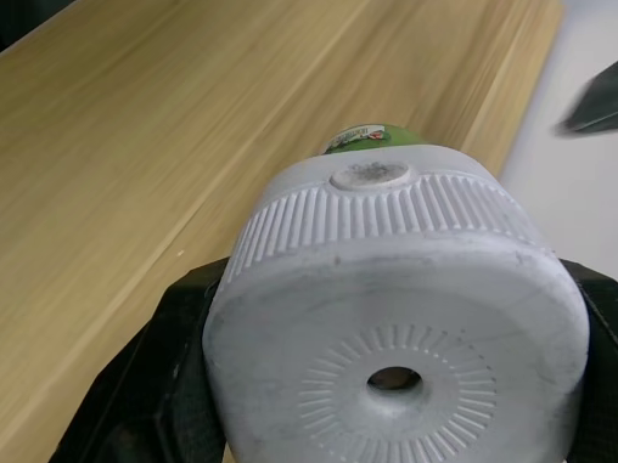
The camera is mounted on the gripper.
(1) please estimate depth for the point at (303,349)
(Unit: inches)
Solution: 2.6
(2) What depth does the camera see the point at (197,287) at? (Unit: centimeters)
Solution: 8.1
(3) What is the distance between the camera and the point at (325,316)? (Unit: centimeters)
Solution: 6.4
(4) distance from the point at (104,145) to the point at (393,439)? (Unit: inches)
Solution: 7.1
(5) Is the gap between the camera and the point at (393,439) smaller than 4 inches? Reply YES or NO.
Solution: YES
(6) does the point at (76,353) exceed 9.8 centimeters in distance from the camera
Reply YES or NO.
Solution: YES
